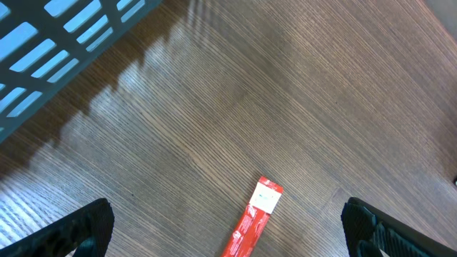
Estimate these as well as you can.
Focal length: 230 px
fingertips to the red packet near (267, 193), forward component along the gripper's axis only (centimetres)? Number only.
13
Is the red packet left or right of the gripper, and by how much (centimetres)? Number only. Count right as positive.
4
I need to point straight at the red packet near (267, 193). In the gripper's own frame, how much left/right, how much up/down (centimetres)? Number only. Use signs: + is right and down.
[4, 10]
